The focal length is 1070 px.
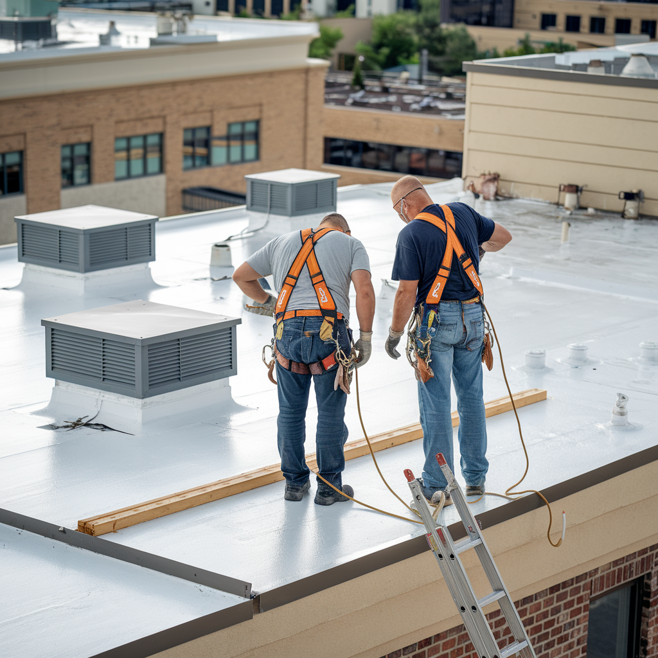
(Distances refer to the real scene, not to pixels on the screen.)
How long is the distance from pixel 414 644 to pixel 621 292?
789 cm

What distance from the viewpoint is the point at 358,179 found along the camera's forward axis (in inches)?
2260

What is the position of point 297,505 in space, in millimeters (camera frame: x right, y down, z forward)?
(-216, 1220, 7414)

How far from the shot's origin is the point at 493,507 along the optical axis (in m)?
7.34

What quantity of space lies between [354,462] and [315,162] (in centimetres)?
4330

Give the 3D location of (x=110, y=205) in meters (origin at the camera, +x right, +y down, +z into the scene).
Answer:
(-8.50, -4.80, 41.78)

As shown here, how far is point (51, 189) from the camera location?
38.9 m

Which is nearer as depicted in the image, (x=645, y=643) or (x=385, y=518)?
(x=385, y=518)

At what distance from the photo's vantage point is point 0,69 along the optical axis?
36.5 metres

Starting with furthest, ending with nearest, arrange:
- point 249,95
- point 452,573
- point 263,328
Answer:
point 249,95, point 263,328, point 452,573

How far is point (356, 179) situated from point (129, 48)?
62.1 ft

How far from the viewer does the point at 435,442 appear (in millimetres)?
7172

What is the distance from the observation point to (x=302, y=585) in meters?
6.29

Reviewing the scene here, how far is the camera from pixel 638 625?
31.8 feet

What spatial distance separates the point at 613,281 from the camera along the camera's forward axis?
14594 mm

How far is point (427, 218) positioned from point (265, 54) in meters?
41.4

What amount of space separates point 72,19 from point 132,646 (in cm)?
5343

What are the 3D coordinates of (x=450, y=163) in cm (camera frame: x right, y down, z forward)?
(613, -837, 5425)

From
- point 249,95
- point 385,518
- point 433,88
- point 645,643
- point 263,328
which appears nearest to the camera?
point 385,518

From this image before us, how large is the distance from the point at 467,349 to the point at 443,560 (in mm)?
1662

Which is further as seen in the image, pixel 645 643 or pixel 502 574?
pixel 645 643

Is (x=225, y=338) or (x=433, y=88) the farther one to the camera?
(x=433, y=88)

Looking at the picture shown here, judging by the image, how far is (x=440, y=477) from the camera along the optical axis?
7.27 m
